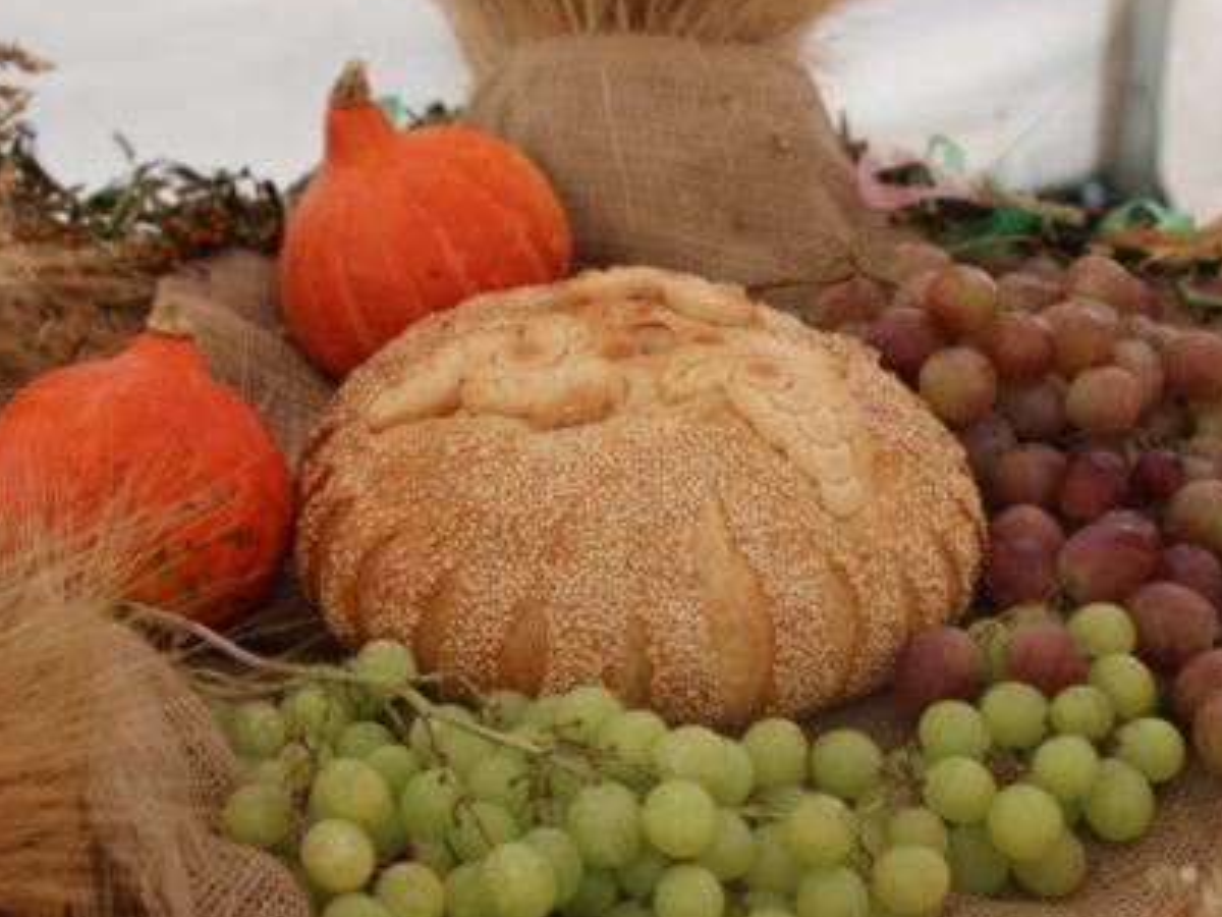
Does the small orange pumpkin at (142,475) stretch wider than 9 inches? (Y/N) N.
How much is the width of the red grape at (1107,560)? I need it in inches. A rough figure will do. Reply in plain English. Approximately 1 inch.
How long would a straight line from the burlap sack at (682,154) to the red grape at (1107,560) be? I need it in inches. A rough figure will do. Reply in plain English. ~11 inches
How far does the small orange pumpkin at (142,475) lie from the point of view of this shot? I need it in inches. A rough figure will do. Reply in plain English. 32 inches or so.
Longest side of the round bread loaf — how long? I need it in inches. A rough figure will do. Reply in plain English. It measures roughly 9 inches.
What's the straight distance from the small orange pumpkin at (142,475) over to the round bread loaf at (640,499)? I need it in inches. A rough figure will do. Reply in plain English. 7 inches
